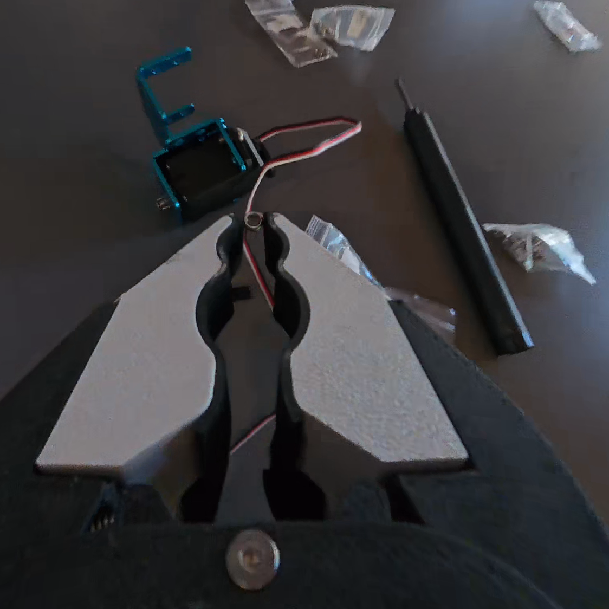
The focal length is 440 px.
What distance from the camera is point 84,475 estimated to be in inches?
2.49

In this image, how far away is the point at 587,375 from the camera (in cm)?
25.7

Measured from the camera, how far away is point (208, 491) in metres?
0.177

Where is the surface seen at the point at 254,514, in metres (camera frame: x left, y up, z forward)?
(0.021, -0.080, 0.180)

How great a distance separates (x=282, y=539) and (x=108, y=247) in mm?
177

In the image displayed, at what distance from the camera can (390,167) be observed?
27.1cm

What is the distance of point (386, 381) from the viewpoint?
0.081 m

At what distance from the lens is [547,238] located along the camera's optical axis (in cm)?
27.0

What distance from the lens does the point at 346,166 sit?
0.260 m

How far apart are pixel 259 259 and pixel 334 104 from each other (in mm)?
130

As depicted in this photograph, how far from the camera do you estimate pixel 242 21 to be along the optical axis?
0.281 m

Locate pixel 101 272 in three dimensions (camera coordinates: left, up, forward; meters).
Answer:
(0.095, 0.016, 0.192)

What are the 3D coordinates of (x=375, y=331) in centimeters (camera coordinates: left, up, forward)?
(-1.4, -0.5, 9.1)

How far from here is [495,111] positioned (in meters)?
0.323
